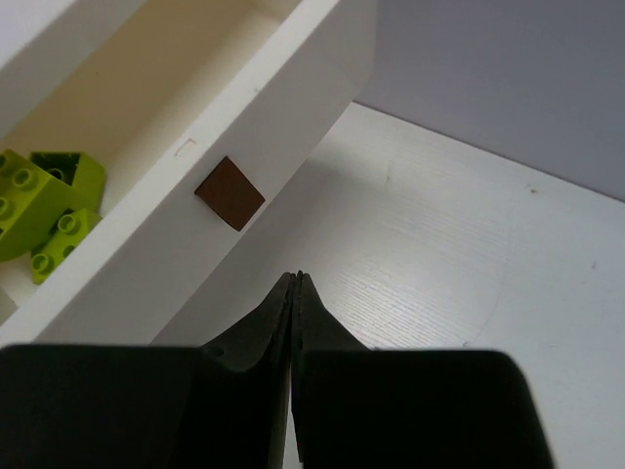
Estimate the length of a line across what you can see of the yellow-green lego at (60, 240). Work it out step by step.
Actual span ≈ 3.9 cm
Endpoints: (31, 272), (88, 210)
Span in pixels = √((88 - 31)² + (272 - 210)²) = 84 px
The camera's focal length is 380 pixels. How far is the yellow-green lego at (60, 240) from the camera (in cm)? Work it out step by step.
Depth = focal length × actual span / span in pixels = 380 × 3.9 / 84 = 17.6 cm
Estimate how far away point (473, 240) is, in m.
0.344
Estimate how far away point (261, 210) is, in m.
0.195
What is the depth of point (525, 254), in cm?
33.5
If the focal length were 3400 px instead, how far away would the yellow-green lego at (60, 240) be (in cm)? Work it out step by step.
Depth = focal length × actual span / span in pixels = 3400 × 3.9 / 84 = 157.9 cm
